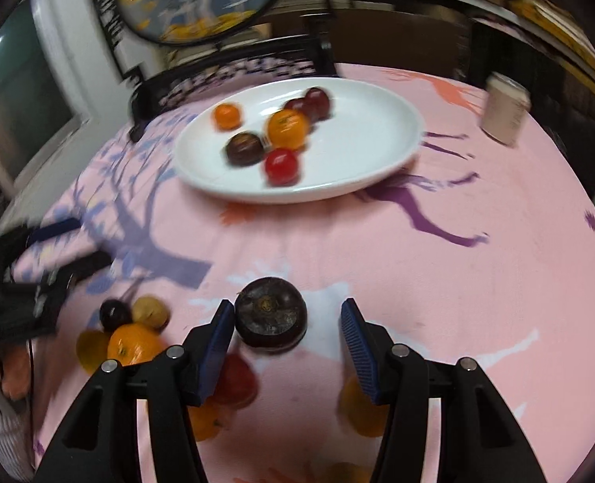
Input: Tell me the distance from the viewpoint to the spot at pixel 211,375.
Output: around 7.6 centimetres
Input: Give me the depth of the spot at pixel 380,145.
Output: around 21.6 centimetres
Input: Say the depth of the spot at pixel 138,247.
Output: around 18.7 centimetres
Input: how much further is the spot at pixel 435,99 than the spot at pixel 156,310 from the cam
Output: around 16.0 centimetres
